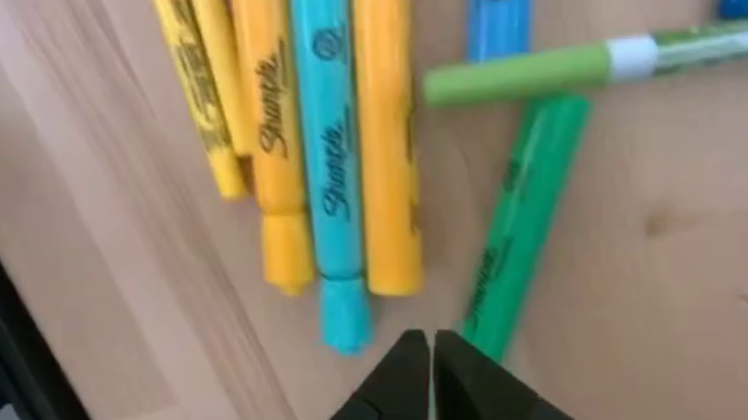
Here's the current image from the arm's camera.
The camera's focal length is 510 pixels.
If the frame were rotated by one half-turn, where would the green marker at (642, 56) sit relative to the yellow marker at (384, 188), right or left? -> left
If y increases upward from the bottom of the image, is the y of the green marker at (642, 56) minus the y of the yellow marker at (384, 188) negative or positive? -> positive
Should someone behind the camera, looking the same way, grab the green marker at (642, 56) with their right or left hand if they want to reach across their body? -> left
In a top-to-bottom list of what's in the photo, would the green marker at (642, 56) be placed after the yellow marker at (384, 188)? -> no
